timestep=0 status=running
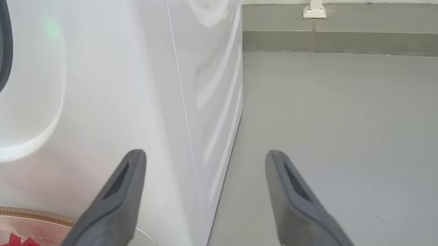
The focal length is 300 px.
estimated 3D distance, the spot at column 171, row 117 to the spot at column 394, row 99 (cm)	69
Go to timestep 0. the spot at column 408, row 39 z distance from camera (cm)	88
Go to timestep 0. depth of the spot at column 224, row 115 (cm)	50
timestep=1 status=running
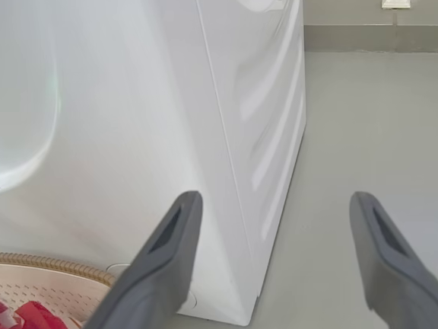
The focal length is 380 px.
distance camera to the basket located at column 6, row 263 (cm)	43
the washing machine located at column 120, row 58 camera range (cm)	21
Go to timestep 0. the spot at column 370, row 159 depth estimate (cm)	61
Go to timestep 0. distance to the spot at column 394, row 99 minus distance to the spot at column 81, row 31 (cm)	56
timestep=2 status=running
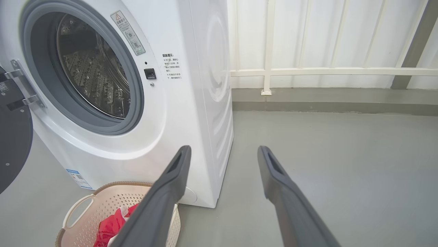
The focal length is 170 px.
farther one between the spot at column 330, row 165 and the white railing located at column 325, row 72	white railing located at column 325, row 72
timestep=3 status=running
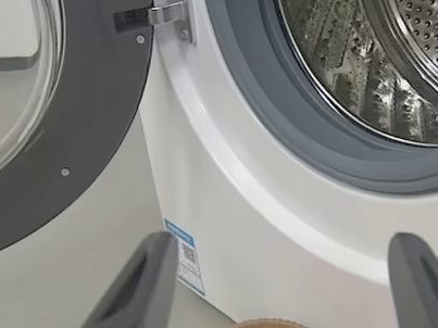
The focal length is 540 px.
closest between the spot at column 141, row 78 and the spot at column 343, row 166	spot at column 343, row 166
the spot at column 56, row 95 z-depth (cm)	47
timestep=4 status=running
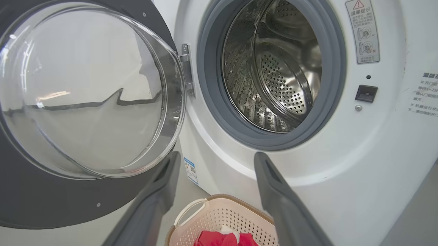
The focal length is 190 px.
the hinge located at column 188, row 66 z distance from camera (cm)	47
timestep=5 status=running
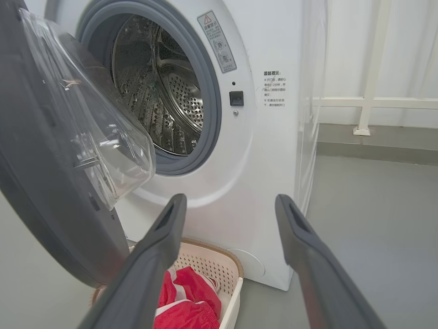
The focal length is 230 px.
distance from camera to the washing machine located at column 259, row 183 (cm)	37
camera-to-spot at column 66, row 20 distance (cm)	38
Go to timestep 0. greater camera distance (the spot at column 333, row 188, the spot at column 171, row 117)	spot at column 333, row 188
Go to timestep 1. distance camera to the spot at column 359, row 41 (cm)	86
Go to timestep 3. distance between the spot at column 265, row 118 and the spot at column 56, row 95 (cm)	18
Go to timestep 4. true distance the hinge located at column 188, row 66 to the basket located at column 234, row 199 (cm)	37
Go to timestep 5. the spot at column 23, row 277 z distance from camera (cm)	64
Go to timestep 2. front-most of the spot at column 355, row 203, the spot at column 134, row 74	spot at column 134, row 74
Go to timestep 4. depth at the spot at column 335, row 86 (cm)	27
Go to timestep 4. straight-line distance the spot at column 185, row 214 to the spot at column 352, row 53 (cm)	61
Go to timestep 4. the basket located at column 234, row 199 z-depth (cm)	49
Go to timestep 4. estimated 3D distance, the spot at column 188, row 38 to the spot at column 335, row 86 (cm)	33
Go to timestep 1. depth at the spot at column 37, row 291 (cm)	45
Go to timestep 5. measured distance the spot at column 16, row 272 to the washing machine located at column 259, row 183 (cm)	80
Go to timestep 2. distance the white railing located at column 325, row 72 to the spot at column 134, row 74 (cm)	107
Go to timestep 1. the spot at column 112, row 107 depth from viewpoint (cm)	24
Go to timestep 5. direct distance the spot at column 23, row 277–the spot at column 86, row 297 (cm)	25
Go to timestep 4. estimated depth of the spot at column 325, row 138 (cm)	31
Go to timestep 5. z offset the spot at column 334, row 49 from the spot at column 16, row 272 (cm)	26
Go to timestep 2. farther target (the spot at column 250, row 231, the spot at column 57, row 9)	spot at column 250, row 231
